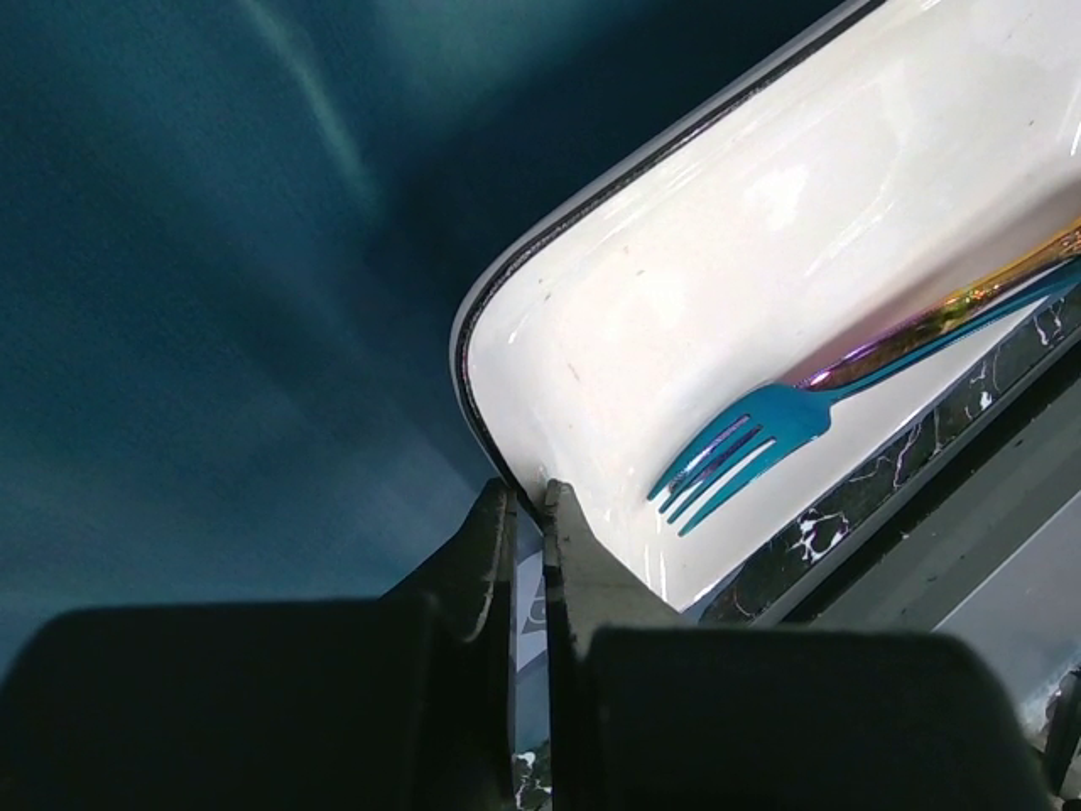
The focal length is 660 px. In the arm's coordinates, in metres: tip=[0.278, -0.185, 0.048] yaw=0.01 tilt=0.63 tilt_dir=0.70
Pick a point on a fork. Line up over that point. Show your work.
Fork: at (779, 418)
Where the gripper would land: (471, 431)
Gap right in the picture ≈ 0.098 m
Gap up in the picture ≈ -0.012 m
Picture right, in the arm's axes = (cos(yaw), sin(yaw)) = (cos(0.01), sin(0.01)) = (1.000, 0.010)
Picture up, in the arm's axes = (-sin(yaw), cos(yaw)) = (-0.010, 1.000)
Move = gap right · picture right + gap up · picture up = 0.098 · (1.000, 0.010) + (-0.012) · (-0.010, 1.000) = (0.098, -0.011) m
Goal = tip + move = (0.278, -0.185) + (0.098, -0.011) = (0.376, -0.196) m
Length of the move = √(0.098² + (-0.011)²) = 0.099 m
Lined up before moving (within 0.02 m)? 0.099 ≥ 0.02, so no
